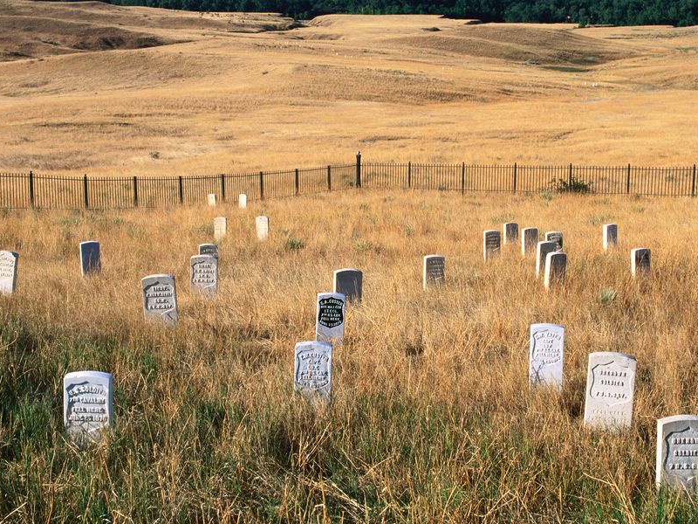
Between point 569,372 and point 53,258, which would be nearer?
point 569,372

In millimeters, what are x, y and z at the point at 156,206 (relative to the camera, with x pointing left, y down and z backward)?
(5034, -1451, -22432)

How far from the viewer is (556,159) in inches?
1389

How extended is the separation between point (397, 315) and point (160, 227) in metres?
10.0

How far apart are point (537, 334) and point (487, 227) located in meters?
12.0

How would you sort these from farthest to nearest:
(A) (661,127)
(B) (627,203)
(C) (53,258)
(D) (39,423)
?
(A) (661,127) → (B) (627,203) → (C) (53,258) → (D) (39,423)

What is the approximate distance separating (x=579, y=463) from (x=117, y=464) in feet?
8.72

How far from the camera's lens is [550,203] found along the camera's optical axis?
23998 mm

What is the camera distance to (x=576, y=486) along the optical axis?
4889 millimetres

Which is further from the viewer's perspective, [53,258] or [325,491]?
[53,258]

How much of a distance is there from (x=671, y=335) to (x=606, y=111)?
53.5 meters

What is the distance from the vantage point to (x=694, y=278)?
11.1 metres

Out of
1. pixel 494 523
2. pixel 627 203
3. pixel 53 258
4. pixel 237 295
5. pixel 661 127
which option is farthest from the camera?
pixel 661 127

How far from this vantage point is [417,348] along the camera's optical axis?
26.1 ft

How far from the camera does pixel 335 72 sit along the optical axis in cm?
8001

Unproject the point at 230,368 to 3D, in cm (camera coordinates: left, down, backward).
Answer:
(96, 86, -700)

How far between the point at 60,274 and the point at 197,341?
5.06 metres

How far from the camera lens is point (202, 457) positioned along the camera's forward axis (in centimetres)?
496

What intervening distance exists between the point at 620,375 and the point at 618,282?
501 centimetres

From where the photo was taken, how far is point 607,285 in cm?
1073

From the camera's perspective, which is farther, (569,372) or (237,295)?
(237,295)

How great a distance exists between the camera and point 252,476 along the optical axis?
483 centimetres

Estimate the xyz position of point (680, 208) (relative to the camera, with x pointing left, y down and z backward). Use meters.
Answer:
(-8.41, -1.37, -22.65)
